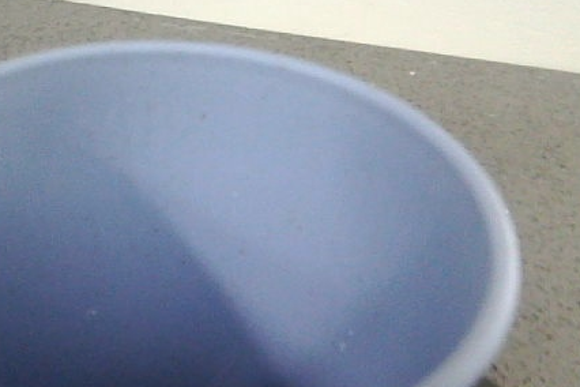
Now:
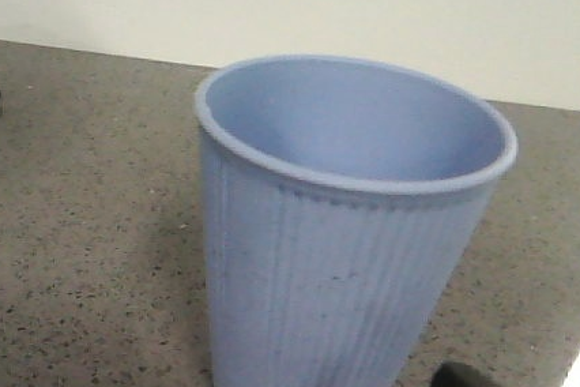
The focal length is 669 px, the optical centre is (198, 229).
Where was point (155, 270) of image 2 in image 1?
hidden
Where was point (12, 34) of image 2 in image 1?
out of view
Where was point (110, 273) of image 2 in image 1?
out of view
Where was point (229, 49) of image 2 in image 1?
out of view
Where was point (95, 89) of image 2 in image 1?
[36, 49]
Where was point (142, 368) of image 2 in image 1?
out of view
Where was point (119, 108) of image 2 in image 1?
hidden
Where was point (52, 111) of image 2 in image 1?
out of view
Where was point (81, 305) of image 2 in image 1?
out of view
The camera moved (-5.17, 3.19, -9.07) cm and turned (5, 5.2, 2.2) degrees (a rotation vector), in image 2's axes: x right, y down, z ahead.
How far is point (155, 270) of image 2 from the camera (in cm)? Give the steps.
In image 1: hidden, so can't triangulate
Depth ≈ 28.6 cm
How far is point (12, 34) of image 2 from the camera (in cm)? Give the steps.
In image 1: out of view, so can't triangulate
Depth ≈ 49.7 cm
